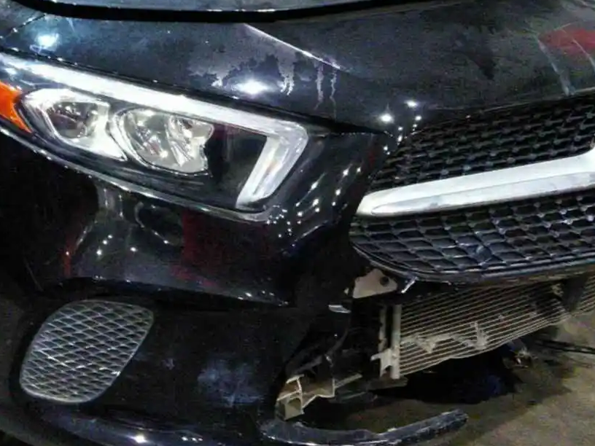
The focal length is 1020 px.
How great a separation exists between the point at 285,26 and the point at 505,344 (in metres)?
0.68

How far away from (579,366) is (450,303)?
35.3 inches

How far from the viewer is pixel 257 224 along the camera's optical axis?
126 centimetres

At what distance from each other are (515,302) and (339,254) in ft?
1.41

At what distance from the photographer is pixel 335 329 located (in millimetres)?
1345

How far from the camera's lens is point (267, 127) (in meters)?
1.26

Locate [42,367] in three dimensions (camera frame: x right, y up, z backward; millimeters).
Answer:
(-340, -190, -1373)

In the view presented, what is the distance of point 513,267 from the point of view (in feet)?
4.64

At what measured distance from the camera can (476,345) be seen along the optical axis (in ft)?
5.21

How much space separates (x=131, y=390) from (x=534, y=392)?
107 centimetres

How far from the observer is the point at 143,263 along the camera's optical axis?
126 centimetres

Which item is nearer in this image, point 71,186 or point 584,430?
point 71,186

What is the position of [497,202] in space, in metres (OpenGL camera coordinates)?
(0.27, 0.03, -1.37)

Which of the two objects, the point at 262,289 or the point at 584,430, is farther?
the point at 584,430

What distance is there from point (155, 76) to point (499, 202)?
488mm

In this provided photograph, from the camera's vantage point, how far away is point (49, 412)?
1.39 metres

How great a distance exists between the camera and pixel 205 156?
126 centimetres

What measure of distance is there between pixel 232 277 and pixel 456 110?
356 mm

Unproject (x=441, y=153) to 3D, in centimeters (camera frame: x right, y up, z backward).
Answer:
(19, 9, -134)

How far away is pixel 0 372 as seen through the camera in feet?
4.58
